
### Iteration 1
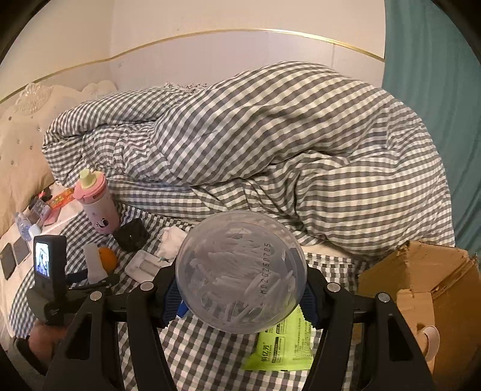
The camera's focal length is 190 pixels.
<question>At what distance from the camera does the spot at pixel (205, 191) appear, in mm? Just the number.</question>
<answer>388</answer>
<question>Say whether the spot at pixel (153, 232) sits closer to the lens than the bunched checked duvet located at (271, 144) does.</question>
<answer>nope</answer>
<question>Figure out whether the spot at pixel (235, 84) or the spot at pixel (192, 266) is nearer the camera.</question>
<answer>spot at pixel (192, 266)</answer>
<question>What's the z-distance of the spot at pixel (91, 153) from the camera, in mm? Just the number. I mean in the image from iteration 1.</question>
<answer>408</answer>

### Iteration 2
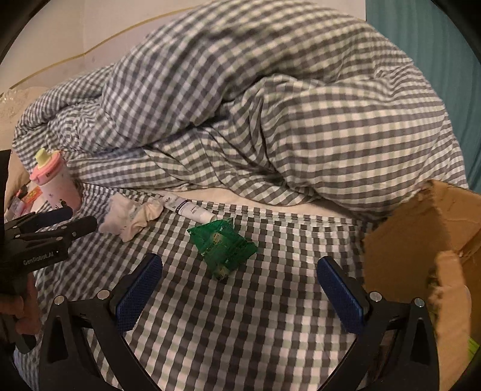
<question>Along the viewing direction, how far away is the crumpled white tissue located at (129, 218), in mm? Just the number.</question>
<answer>228</answer>
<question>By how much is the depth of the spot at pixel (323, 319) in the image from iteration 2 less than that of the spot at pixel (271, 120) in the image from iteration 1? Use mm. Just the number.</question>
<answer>91</answer>
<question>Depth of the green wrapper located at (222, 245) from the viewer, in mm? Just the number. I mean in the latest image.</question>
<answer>214</answer>
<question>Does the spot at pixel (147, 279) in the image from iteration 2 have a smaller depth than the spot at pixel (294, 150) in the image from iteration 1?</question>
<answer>yep</answer>
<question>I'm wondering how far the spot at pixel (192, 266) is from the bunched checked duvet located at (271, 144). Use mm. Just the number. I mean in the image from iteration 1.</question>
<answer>234</answer>
